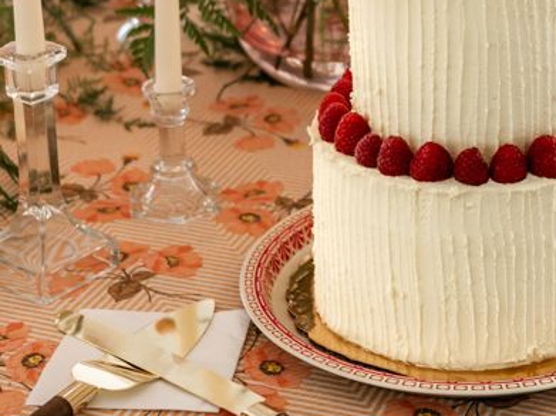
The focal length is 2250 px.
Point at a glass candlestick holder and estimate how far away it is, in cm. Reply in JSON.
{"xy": [40, 206], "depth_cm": 143.3}
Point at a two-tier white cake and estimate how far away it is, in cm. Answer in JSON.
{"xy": [465, 139], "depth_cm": 127.7}
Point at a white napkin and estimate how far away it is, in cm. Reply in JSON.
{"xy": [158, 391], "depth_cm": 128.7}
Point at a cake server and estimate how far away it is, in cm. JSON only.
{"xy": [226, 401], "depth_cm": 126.6}
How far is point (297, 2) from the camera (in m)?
1.682
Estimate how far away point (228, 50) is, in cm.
179.0
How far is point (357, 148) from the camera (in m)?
1.290
